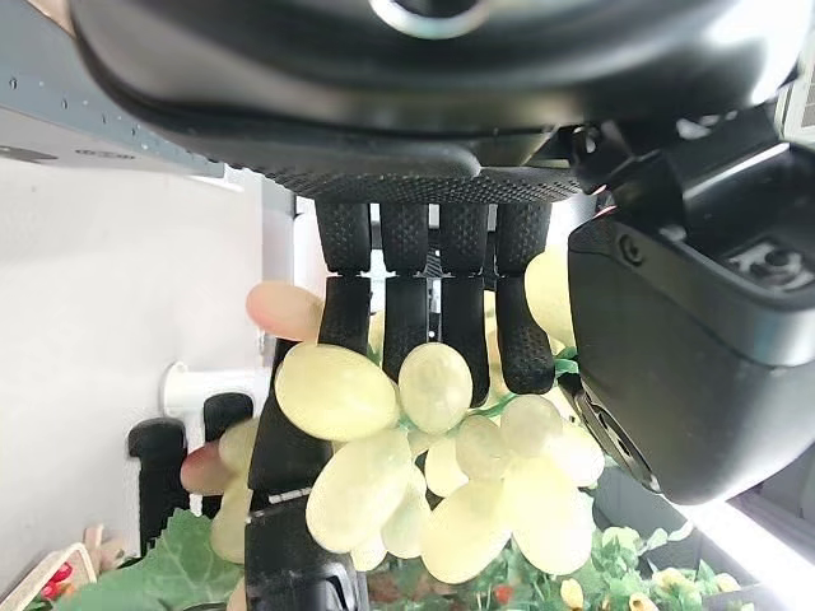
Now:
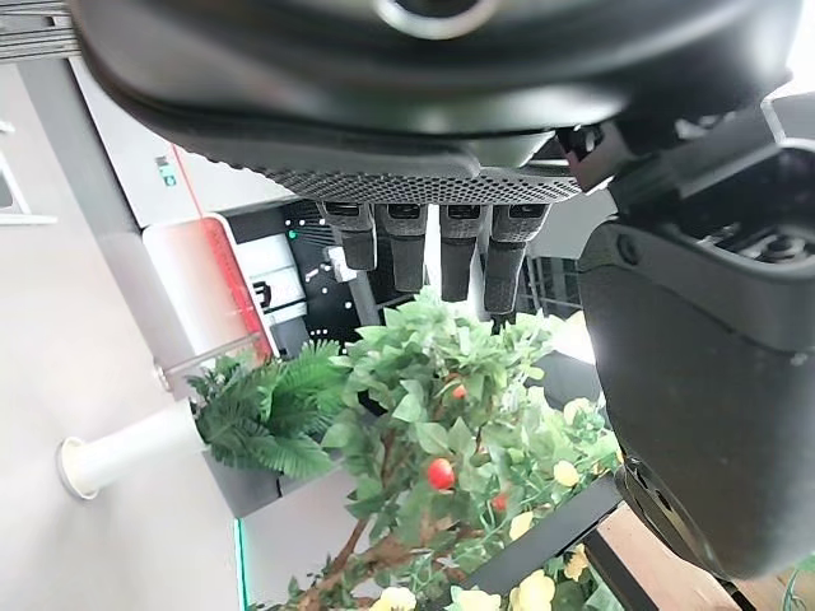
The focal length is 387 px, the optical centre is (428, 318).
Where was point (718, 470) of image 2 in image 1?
on the gripper
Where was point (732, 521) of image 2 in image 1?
on the gripper
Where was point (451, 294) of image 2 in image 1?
moved
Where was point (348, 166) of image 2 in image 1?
on the gripper
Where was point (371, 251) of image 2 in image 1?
moved
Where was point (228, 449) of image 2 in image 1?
hidden
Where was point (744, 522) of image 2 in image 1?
on the gripper
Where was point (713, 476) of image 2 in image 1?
on the gripper
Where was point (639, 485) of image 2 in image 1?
on the gripper
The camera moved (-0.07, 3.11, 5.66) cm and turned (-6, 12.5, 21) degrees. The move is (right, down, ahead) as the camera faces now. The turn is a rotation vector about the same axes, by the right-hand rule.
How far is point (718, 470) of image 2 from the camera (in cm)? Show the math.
Match in image 1: it moves with the camera, so can't triangulate
Depth by eye ≈ 6.6 cm
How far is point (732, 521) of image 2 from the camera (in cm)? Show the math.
Match in image 1: it moves with the camera, so can't triangulate
Depth by eye ≈ 6.9 cm
